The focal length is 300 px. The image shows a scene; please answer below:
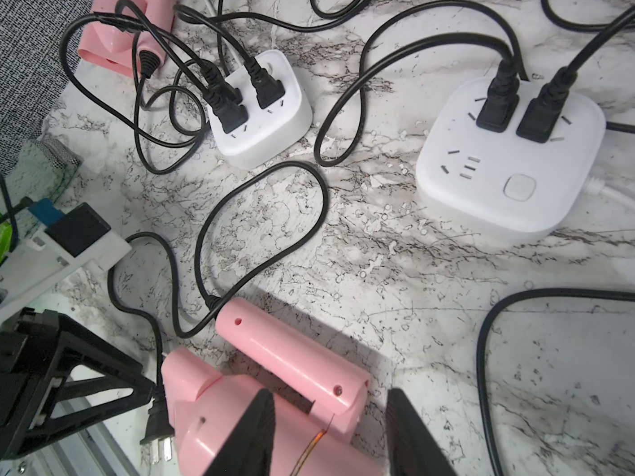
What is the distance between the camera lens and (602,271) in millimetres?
182

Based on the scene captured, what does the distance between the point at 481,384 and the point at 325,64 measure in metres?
0.305

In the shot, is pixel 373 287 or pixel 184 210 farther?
pixel 184 210

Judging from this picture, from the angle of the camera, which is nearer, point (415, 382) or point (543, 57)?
point (415, 382)

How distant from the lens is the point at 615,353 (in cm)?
16.8

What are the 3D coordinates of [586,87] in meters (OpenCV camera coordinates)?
(0.201, -0.105, 0.216)

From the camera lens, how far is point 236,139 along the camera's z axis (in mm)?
293

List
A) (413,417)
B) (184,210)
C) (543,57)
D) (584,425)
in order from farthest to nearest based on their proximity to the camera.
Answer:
(184,210) > (543,57) > (584,425) > (413,417)

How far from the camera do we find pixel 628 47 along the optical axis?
0.698 ft

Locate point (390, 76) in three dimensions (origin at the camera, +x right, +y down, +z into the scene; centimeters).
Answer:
(7.0, -14.4, 28.4)

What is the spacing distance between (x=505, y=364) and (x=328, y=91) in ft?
0.883

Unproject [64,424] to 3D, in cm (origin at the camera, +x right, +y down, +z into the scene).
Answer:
(-17.5, 12.1, 21.6)

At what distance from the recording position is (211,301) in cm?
26.0

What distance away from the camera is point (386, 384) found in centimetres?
21.1

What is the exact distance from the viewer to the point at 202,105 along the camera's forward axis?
0.349 meters

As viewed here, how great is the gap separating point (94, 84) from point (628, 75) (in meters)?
0.655

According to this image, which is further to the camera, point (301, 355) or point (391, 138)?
point (391, 138)

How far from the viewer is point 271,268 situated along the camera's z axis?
0.901 feet

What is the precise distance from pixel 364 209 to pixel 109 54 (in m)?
0.414

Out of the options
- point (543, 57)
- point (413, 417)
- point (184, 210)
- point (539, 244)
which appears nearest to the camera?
point (413, 417)

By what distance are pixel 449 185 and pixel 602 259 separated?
104 millimetres

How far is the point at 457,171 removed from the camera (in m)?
0.203

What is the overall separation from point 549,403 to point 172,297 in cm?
31.0
